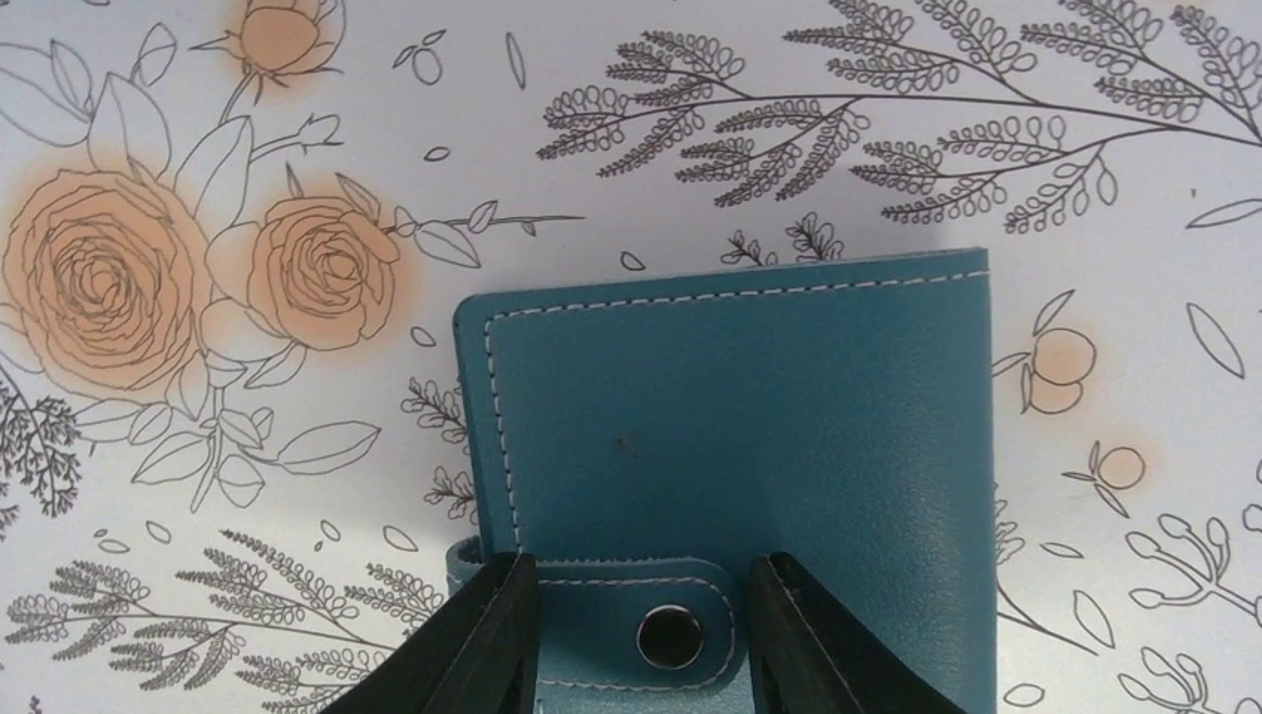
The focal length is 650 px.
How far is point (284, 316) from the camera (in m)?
0.111
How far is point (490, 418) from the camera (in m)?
0.094
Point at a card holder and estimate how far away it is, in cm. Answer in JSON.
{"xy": [725, 417], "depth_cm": 9.0}
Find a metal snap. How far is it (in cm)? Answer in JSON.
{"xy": [668, 638], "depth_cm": 9.1}
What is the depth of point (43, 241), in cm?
11.3
